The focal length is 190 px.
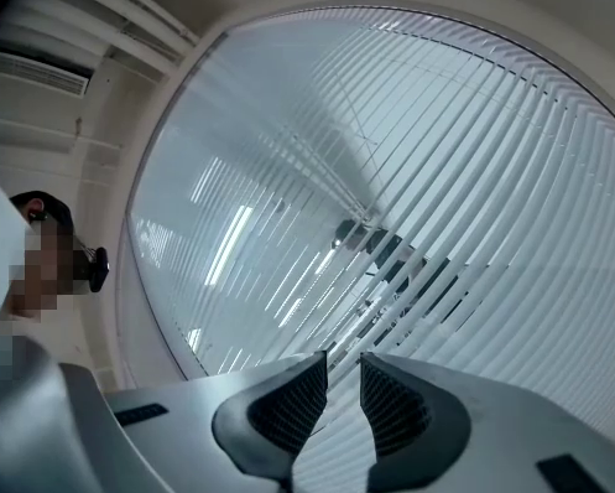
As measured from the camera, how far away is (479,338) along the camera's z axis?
0.142m

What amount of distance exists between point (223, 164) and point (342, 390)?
48.5cm

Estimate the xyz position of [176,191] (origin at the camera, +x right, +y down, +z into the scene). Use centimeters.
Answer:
(-39.1, -16.3, 50.4)

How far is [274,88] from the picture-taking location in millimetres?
343

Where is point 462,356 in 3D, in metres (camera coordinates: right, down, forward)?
(0.173, 0.127, 0.149)

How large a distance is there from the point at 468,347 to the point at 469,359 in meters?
0.017

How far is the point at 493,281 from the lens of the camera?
140mm

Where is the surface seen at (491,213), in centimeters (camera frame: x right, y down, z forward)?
(19.4, -3.9, 14.1)

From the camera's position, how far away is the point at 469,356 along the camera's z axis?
14.5cm

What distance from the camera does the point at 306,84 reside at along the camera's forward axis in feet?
1.007

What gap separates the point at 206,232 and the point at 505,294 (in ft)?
1.742

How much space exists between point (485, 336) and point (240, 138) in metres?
0.536

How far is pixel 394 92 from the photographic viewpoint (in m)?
0.225

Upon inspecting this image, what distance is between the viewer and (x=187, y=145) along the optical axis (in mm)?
503

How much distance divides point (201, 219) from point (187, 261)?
11.6 centimetres

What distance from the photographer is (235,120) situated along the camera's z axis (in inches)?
15.35

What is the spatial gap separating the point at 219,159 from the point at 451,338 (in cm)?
53.4

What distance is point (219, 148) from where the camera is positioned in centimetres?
40.9
